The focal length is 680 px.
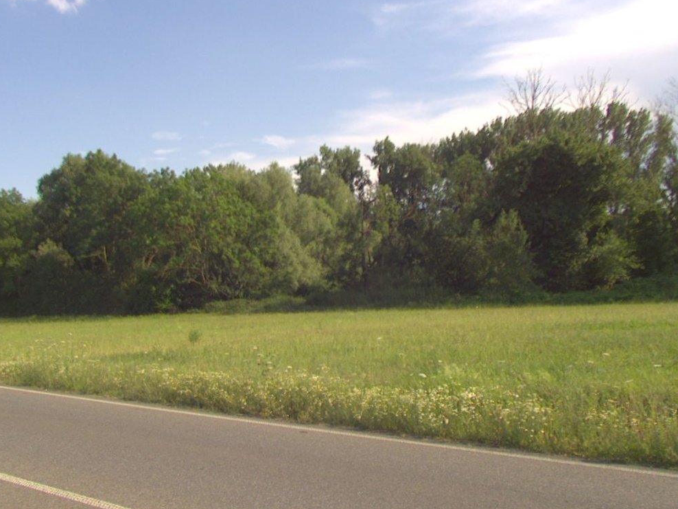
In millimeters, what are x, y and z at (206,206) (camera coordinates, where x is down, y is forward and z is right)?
(-4273, 62055, -12196)

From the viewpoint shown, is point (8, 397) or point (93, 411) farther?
point (8, 397)

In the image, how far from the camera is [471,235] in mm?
51067

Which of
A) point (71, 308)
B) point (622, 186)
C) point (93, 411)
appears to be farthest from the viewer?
point (71, 308)

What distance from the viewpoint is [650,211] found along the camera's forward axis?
51.0m

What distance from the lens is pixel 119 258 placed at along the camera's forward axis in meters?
69.6

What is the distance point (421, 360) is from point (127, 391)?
5.18 metres

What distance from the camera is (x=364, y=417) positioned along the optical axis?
8711mm

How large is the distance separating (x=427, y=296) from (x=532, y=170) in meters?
12.1

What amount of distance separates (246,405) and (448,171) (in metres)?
57.5

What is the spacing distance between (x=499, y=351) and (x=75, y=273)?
2782 inches

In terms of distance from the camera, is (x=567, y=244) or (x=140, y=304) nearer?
(x=567, y=244)

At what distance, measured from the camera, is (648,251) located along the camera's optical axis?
2295 inches

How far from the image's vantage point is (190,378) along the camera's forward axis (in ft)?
38.7

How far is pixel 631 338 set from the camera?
12910 millimetres

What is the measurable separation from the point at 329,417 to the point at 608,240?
48016 millimetres

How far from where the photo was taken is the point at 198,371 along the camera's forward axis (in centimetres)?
1265

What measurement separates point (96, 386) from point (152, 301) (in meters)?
53.3

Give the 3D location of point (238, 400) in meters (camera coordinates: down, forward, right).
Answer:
(2.14, 10.14, -1.53)

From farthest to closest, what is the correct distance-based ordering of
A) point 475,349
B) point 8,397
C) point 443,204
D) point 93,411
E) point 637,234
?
point 443,204
point 637,234
point 475,349
point 8,397
point 93,411

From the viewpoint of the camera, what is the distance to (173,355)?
16.4 metres

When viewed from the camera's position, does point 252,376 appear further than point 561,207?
No

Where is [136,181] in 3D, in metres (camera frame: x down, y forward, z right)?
(-7.29, 69.12, -20.84)
